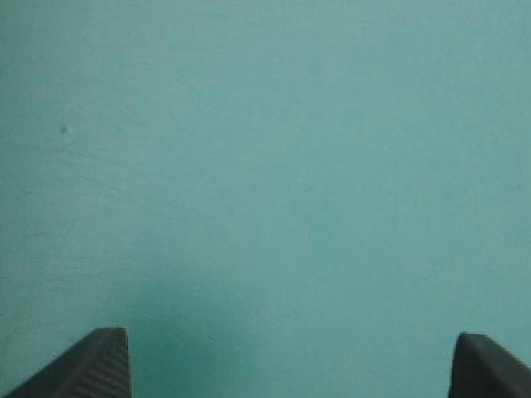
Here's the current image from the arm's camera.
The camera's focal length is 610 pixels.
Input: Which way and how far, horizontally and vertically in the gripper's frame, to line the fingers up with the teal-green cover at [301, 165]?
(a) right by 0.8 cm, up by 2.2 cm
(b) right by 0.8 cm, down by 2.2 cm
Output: b
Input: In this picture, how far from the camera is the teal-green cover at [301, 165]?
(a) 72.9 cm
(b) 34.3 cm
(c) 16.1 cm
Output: b
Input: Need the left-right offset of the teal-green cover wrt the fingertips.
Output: right by 0.8 cm
